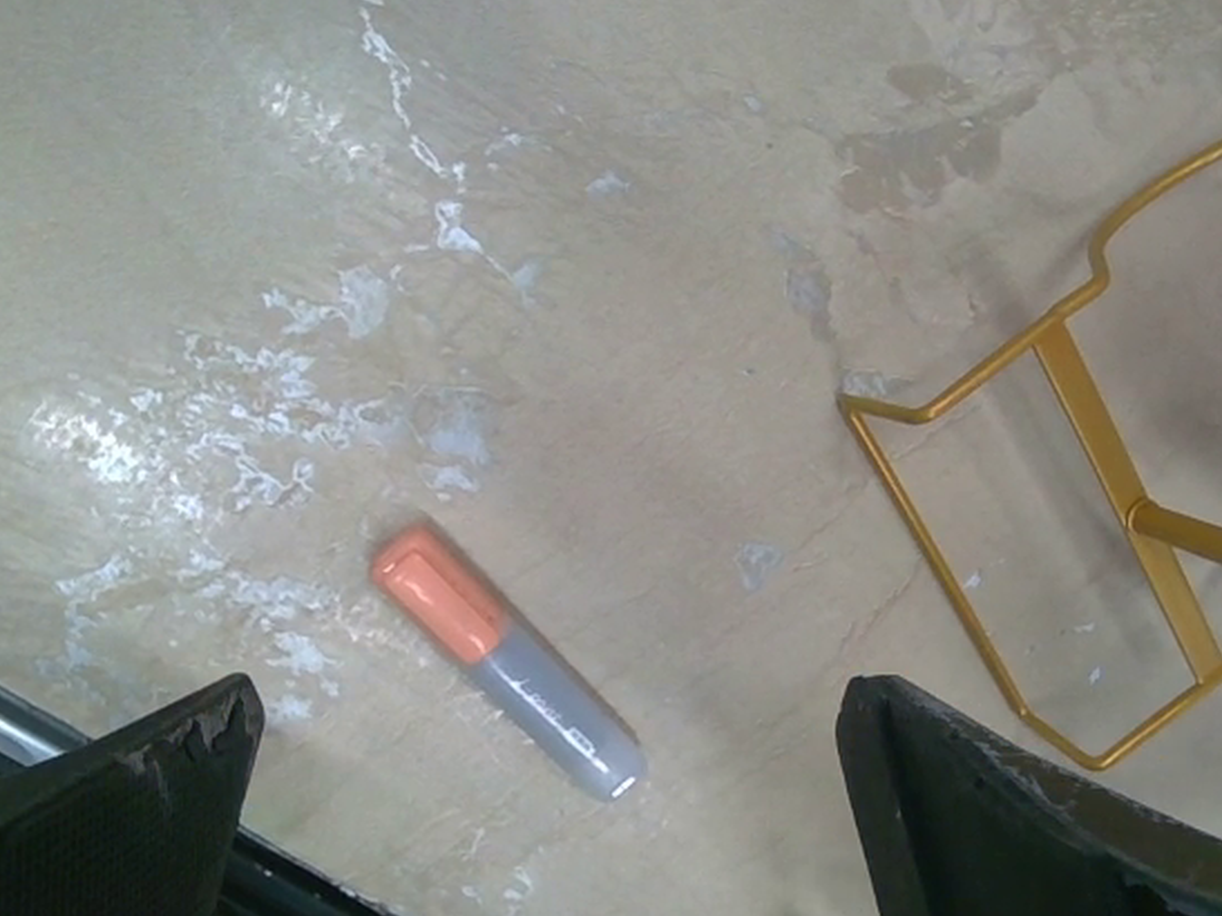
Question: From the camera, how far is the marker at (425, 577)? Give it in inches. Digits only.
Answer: 11.7

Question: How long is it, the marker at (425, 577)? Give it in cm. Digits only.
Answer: 11.9

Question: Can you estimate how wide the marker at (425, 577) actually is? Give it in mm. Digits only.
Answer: 26

